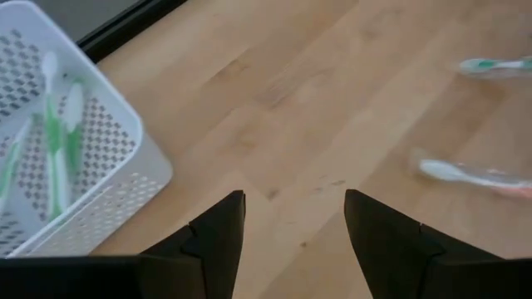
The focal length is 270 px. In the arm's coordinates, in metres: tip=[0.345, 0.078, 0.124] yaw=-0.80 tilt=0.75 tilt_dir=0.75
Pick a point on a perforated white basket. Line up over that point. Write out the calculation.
Perforated white basket: pixel (125, 166)
Going straight down, the gripper lands at: (277, 234)
Gap right in the image: about -0.099 m
Gap up in the image: about 0.031 m
Image right, in the arm's axes = (cos(yaw), sin(yaw)) = (cos(-0.80), sin(-0.80)) = (0.697, -0.717)
Image up, in the arm's axes = (-sin(yaw), cos(yaw)) = (0.717, 0.697)
Move = gap right * image right + gap up * image up = -0.099 * (0.697, -0.717) + 0.031 * (0.717, 0.697) = (-0.047, 0.093) m
Target = tip + move = (0.345, 0.078) + (-0.047, 0.093) = (0.298, 0.171) m
Length of the move = sqrt((-0.047)^2 + 0.093^2) = 0.104 m
Lined up to begin with (within 0.02 m)? 0.104 >= 0.02, so no
